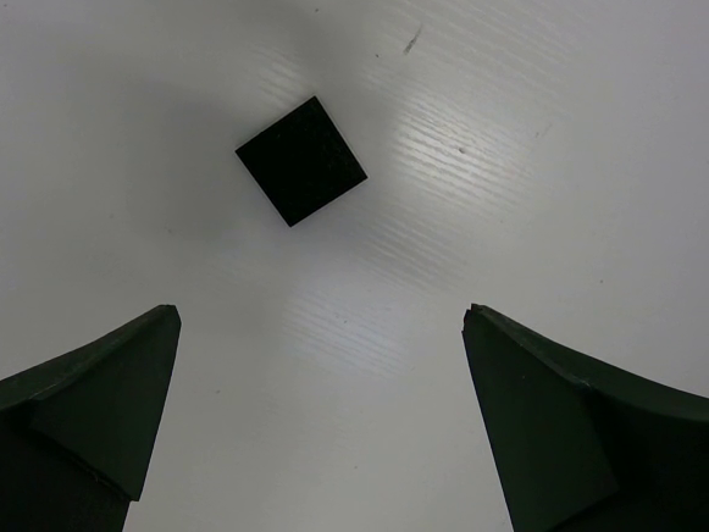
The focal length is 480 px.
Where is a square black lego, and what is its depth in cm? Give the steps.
Position in the image: (302, 162)
Endpoints: (276, 125), (328, 203)
Size in pixels = √((328 − 276)² + (203 − 125)²) = 94 px
Actual size ≈ 4.7 cm
Depth = focal length × actual size / size in pixels = 480 × 4.7 / 94 = 24.0 cm
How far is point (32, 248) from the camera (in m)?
0.256
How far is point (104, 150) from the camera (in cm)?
23.8
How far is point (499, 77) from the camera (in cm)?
22.8
